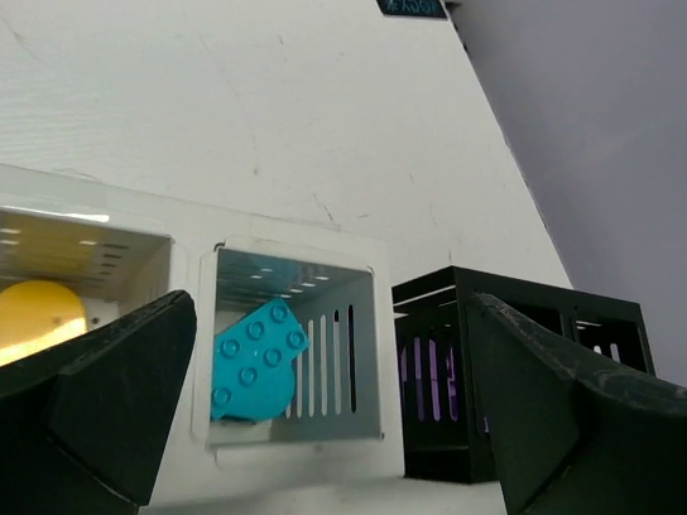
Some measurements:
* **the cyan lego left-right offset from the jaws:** 4.1 centimeters to the left
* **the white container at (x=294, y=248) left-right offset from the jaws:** 1.8 centimeters to the left
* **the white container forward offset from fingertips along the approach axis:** 5.2 centimeters
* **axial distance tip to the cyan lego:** 2.8 centimeters
